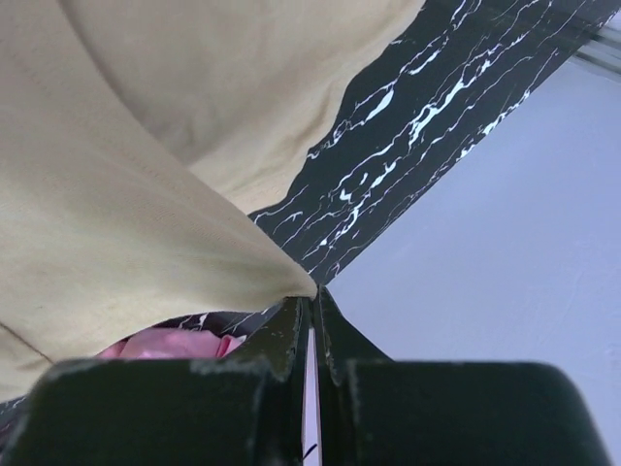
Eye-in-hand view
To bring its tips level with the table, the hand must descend 105 mm.
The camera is 173 mm above the table.
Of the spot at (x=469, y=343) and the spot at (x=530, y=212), the spot at (x=469, y=343) is higher.
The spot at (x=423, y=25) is 0 mm above the table.
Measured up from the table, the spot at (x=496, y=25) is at 0 mm.
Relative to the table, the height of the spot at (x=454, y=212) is 17 mm.
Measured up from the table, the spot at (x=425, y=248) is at 25 mm.
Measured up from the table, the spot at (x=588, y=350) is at 196 mm.
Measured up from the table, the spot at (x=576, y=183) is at 82 mm.
